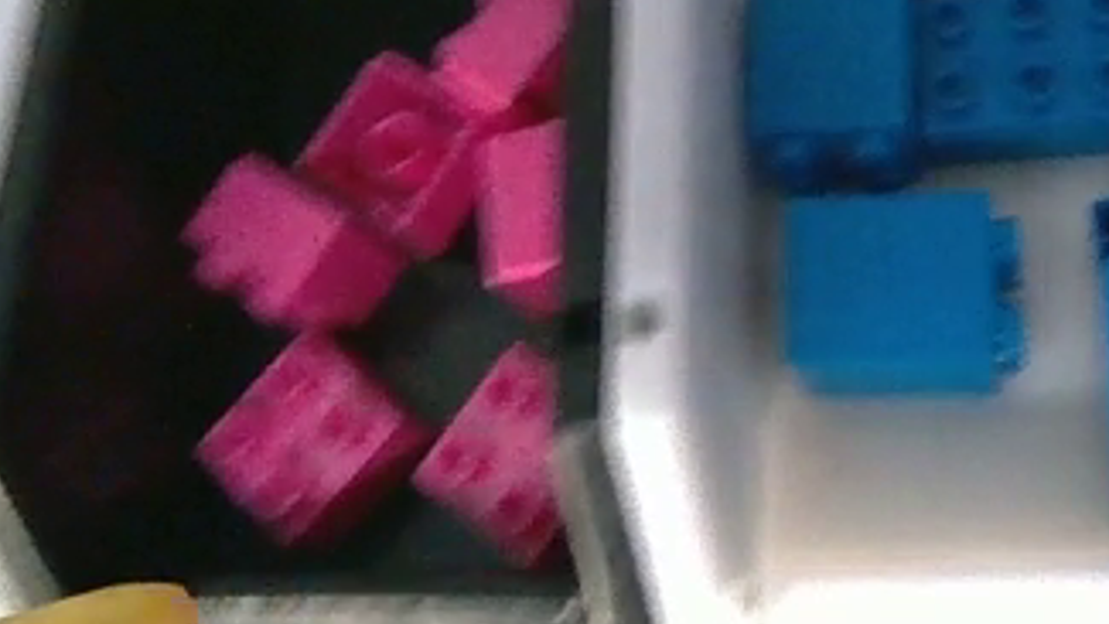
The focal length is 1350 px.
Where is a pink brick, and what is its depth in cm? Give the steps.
Location: (312, 448)
Opposite edges: (249, 514), (374, 383)
Size in pixels = √((374 − 249)² + (514 − 383)²) = 181 px
Physical size ≈ 3.5 cm
Depth = focal length × physical size ÷ size in pixels = 1350 × 3.5 ÷ 181 = 26.1 cm
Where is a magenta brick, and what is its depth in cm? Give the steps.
Location: (394, 148)
Opposite edges: (364, 213), (448, 97)
Size in pixels = √((448 − 364)² + (213 − 97)²) = 143 px
Physical size ≈ 3.1 cm
Depth = focal length × physical size ÷ size in pixels = 1350 × 3.1 ÷ 143 = 29.3 cm
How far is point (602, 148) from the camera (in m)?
0.221
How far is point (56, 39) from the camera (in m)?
0.255
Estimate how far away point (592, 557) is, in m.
0.215
